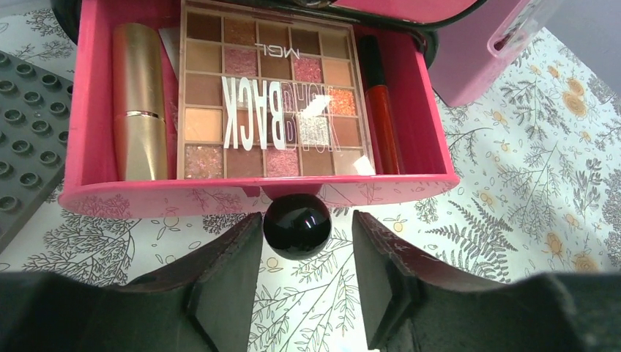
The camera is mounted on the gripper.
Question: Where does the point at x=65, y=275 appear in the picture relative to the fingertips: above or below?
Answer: The point at x=65, y=275 appears below the fingertips in the picture.

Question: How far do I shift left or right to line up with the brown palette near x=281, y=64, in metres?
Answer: Close to 0.015 m left.

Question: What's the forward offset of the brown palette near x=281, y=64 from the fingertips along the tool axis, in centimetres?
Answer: 8.1 cm along the approach axis.

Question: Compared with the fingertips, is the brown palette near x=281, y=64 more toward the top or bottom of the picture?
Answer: The brown palette near x=281, y=64 is nearer the top of the picture than the fingertips.

